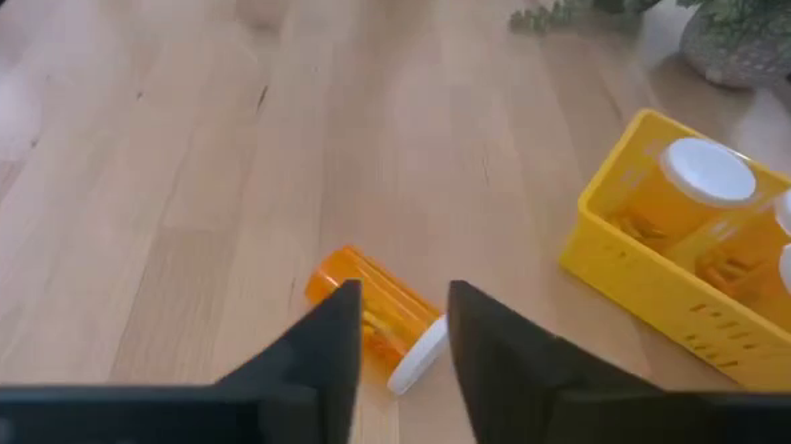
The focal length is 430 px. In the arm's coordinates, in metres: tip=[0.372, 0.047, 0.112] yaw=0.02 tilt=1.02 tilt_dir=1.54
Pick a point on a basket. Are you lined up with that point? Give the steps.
Basket: pixel (647, 280)
Spot straight below the gripper: (364, 430)
Error right in the image ≈ 0.144 m
Error up in the image ≈ 0.067 m
Image right, in the arm's axes = (cos(yaw), sin(yaw)) = (cos(0.02), sin(0.02)) = (1.000, 0.020)
Image up, in the arm's axes = (-sin(yaw), cos(yaw)) = (-0.020, 1.000)
Move = error right × image right + error up × image up = 0.144 × (1.000, 0.020) + 0.067 × (-0.020, 1.000) = (0.143, 0.070) m
Goal = tip + move = (0.372, 0.047) + (0.143, 0.070) = (0.515, 0.117) m
Length of the move = √(0.143² + 0.070²) = 0.159 m
Lined up (within 0.02 m)? 0.159 ≥ 0.02, so no
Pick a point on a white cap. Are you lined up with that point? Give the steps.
White cap: pixel (706, 171)
Spot straight below the gripper: (364, 430)
Error right in the image ≈ 0.174 m
Error up in the image ≈ 0.114 m
Image right, in the arm's axes = (cos(yaw), sin(yaw)) = (cos(0.02), sin(0.02)) = (1.000, 0.020)
Image up, in the arm's axes = (-sin(yaw), cos(yaw)) = (-0.020, 1.000)
Move = error right × image right + error up × image up = 0.174 × (1.000, 0.020) + 0.114 × (-0.020, 1.000) = (0.172, 0.117) m
Goal = tip + move = (0.372, 0.047) + (0.172, 0.117) = (0.544, 0.164) m
Length of the move = √(0.172² + 0.117²) = 0.208 m
Lined up (within 0.02 m)? 0.208 ≥ 0.02, so no
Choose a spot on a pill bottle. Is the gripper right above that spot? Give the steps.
Pill bottle: pixel (744, 254)
Spot straight below the gripper: (364, 430)
Error right in the image ≈ 0.212 m
Error up in the image ≈ 0.089 m
Image right, in the arm's axes = (cos(yaw), sin(yaw)) = (cos(0.02), sin(0.02)) = (1.000, 0.020)
Image up, in the arm's axes = (-sin(yaw), cos(yaw)) = (-0.020, 1.000)
Move = error right × image right + error up × image up = 0.212 × (1.000, 0.020) + 0.089 × (-0.020, 1.000) = (0.210, 0.093) m
Goal = tip + move = (0.372, 0.047) + (0.210, 0.093) = (0.582, 0.140) m
Length of the move = √(0.210² + 0.093²) = 0.230 m
Lined up (within 0.02 m)? 0.230 ≥ 0.02, so no
